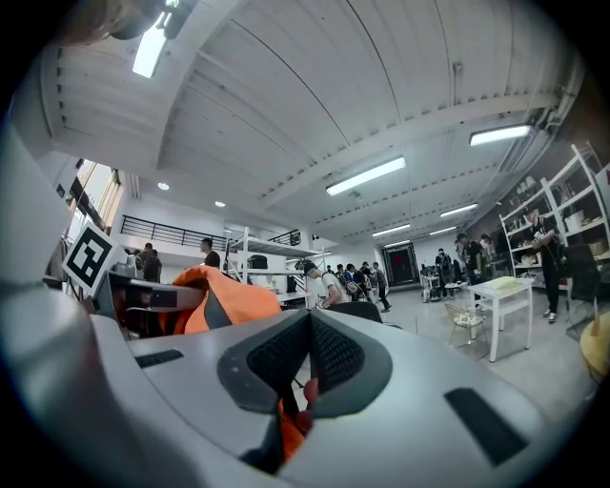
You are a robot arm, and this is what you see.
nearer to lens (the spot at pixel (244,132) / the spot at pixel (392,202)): spot at pixel (244,132)
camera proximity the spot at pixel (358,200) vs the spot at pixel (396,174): spot at pixel (396,174)
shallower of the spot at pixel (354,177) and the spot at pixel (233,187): spot at pixel (354,177)
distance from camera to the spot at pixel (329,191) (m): 2.2
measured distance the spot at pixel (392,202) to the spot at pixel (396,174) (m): 1.0
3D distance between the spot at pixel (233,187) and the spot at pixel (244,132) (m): 1.2
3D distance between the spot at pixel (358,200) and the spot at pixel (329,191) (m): 1.4
